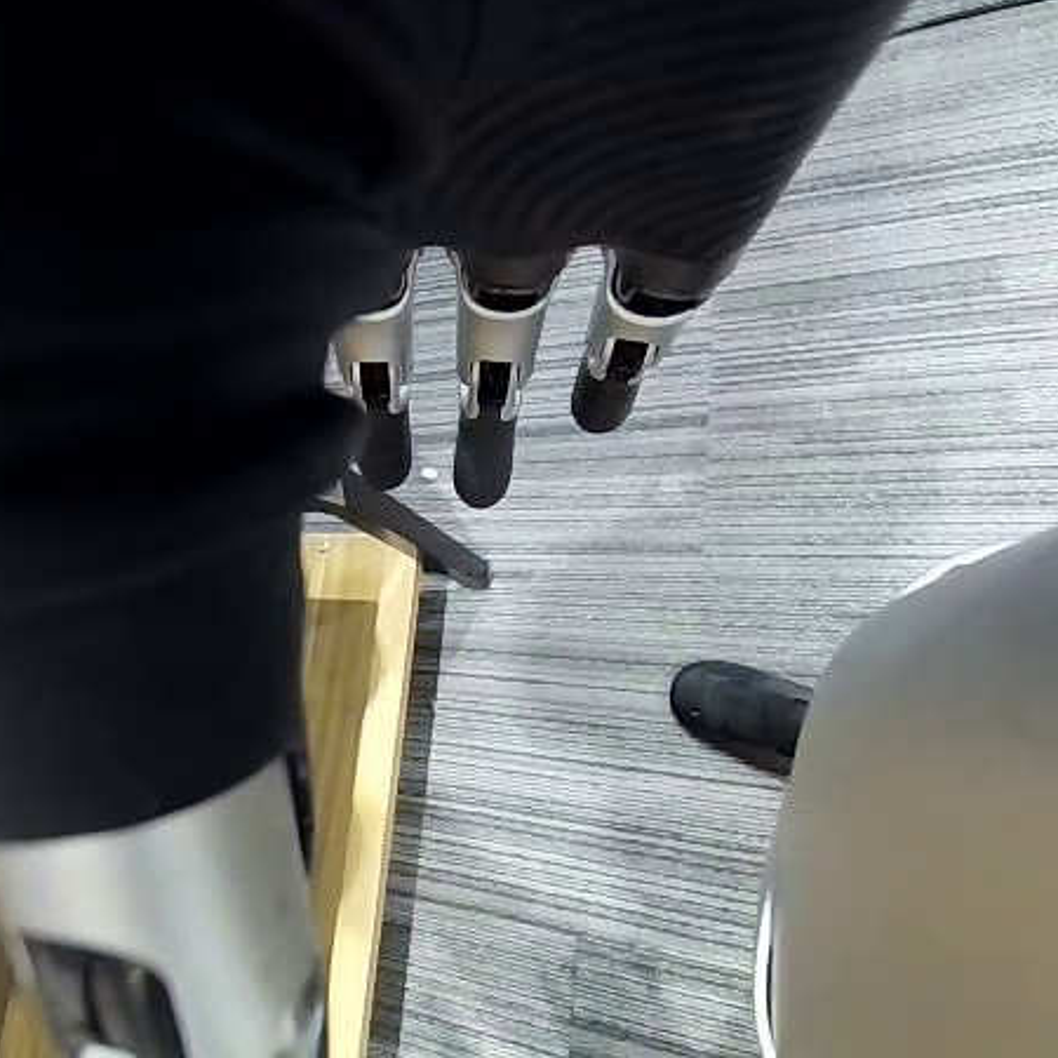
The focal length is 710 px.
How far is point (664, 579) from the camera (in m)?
0.576
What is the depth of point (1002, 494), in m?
0.499
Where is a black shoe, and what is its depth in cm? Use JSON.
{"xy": [746, 711], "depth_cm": 50.8}
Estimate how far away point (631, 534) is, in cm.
59.6
